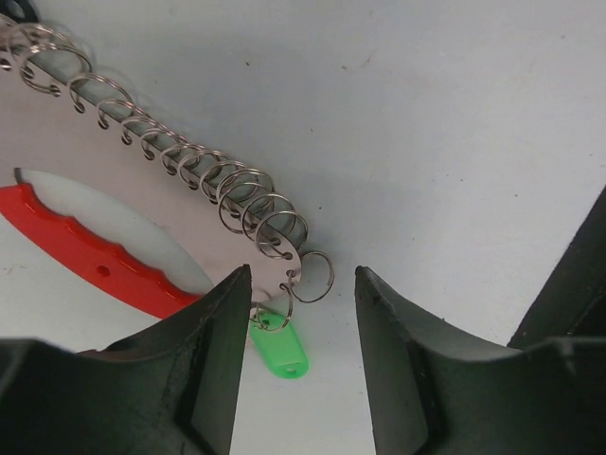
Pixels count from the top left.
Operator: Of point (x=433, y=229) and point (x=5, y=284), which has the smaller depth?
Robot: Point (x=433, y=229)
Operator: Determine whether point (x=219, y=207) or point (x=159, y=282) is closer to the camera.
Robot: Point (x=219, y=207)
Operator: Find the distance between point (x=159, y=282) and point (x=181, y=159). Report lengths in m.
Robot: 0.065 meters
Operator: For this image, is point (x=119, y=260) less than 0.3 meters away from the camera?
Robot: Yes
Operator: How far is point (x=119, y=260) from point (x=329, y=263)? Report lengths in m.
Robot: 0.099 meters
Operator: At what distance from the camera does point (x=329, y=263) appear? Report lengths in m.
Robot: 0.162 meters
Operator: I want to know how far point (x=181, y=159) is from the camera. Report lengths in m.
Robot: 0.147 meters
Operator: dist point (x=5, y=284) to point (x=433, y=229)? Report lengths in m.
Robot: 0.220 meters
